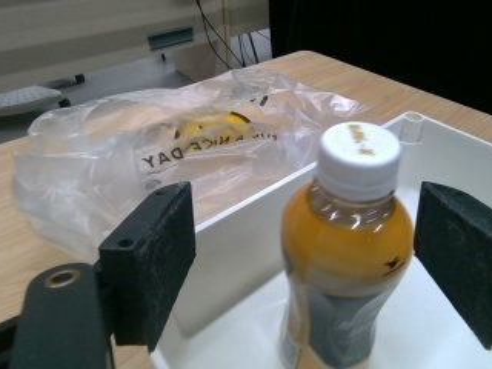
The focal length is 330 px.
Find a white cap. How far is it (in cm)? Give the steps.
Position in the image: (360, 152)
Edge pixels: (318, 155), (397, 167)
Size in the image = sqrt((397 - 318)^2 + (167 - 155)^2) = 80 px
Real size: about 2.7 cm
Depth = focal length * real size / size in the image = 330 * 2.7 / 80 = 11.1 cm
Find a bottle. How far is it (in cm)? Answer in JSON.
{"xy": [346, 220], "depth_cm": 12.3}
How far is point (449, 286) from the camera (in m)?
0.084
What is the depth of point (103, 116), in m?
0.334
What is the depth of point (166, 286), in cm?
8.0
